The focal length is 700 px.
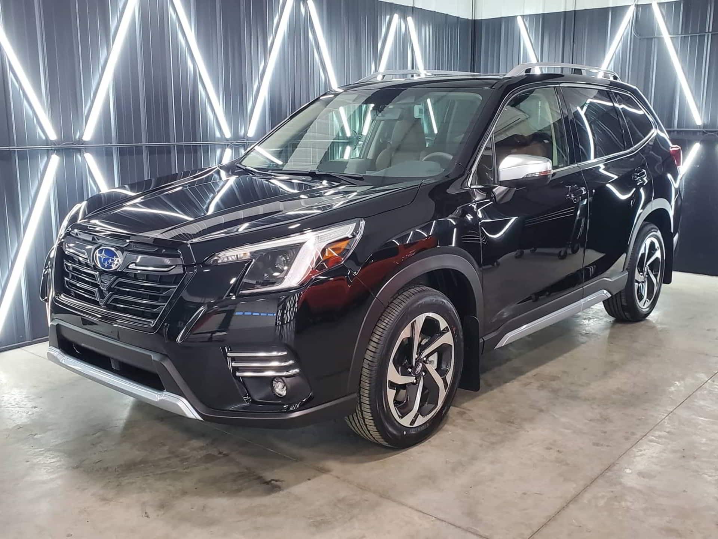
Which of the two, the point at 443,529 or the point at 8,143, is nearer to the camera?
the point at 443,529

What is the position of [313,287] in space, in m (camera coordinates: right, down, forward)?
(-0.16, 0.06, 2.52)

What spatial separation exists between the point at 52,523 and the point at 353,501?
1117 millimetres

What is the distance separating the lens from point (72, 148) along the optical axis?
4695 mm

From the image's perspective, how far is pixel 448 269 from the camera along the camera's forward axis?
10.1ft

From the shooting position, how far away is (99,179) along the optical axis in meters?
4.89

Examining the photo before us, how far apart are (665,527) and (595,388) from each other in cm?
138

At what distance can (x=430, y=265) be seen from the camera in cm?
293

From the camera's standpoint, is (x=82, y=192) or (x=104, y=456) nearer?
(x=104, y=456)

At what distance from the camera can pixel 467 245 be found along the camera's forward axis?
3117mm

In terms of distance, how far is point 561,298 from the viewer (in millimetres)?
3844

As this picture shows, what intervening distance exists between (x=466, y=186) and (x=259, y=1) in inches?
138

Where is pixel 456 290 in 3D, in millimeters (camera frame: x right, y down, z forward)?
(451, 98, 3232)

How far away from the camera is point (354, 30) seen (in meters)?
6.85

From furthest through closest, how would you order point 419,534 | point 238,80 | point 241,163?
point 238,80 > point 241,163 > point 419,534

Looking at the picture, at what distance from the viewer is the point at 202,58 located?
17.8 ft

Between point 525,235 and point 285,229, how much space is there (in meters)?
1.36

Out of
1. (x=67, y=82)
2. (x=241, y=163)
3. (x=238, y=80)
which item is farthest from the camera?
(x=238, y=80)

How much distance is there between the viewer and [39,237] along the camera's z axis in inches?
183

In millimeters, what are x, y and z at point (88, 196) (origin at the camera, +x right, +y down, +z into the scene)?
(-1888, -508, 4859)

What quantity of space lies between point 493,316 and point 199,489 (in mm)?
1562

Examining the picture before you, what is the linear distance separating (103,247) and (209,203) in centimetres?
47
